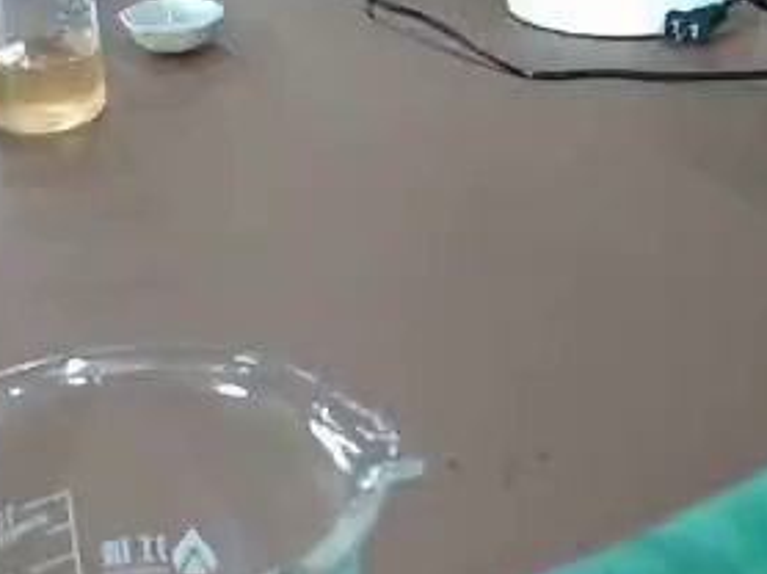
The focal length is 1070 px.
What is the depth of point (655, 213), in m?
0.475
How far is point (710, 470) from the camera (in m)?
0.330
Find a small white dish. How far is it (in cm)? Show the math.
Position in the image: (172, 26)
Opposite edges: (125, 26), (219, 26)
Apparent size = 219 - 125 = 94 px
Actual size ≈ 6.4 cm
Depth = focal length · actual size / apparent size = 1070 · 6.4 / 94 = 72.9 cm
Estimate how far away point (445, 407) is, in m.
0.366
